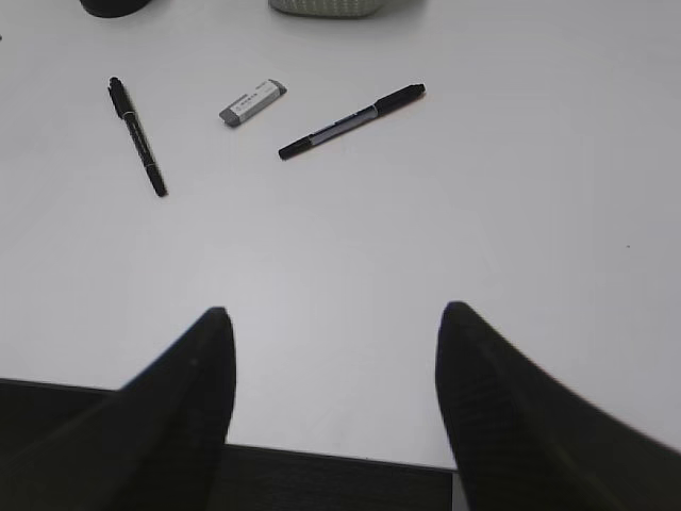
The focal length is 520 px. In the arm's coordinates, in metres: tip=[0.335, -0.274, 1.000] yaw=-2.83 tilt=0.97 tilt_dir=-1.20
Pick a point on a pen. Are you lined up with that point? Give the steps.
Pen: at (351, 119)
Going straight down, the gripper lands at: (363, 467)
Gap right in the picture ≈ 0.001 m
Gap up in the picture ≈ 0.264 m
Picture right, in the arm's axes = (cos(yaw), sin(yaw)) = (cos(-2.83), sin(-2.83)) = (-0.952, -0.307)
Picture up, in the arm's axes = (-sin(yaw), cos(yaw)) = (0.307, -0.952)
Move = gap right * picture right + gap up * picture up = 0.001 * (-0.952, -0.307) + 0.264 * (0.307, -0.952) = (0.080, -0.252) m
Goal = tip + move = (0.335, -0.274) + (0.080, -0.252) = (0.415, -0.526) m
Length of the move = sqrt(0.080^2 + (-0.252)^2) = 0.264 m
Lined up (within 0.02 m)? 0.264 >= 0.02, so no
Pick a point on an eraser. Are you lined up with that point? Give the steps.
Eraser: at (253, 101)
Going straight down, the gripper lands at: (363, 467)
Gap right in the picture ≈ -0.081 m
Gap up in the picture ≈ 0.287 m
Picture right, in the arm's axes = (cos(yaw), sin(yaw)) = (cos(-2.83), sin(-2.83)) = (-0.952, -0.307)
Picture up, in the arm's axes = (-sin(yaw), cos(yaw)) = (0.307, -0.952)
Move = gap right * picture right + gap up * picture up = -0.081 * (-0.952, -0.307) + 0.287 * (0.307, -0.952) = (0.165, -0.248) m
Goal = tip + move = (0.335, -0.274) + (0.165, -0.248) = (0.500, -0.522) m
Length of the move = sqrt(0.165^2 + (-0.248)^2) = 0.298 m
Lined up (within 0.02 m)? 0.298 >= 0.02, so no
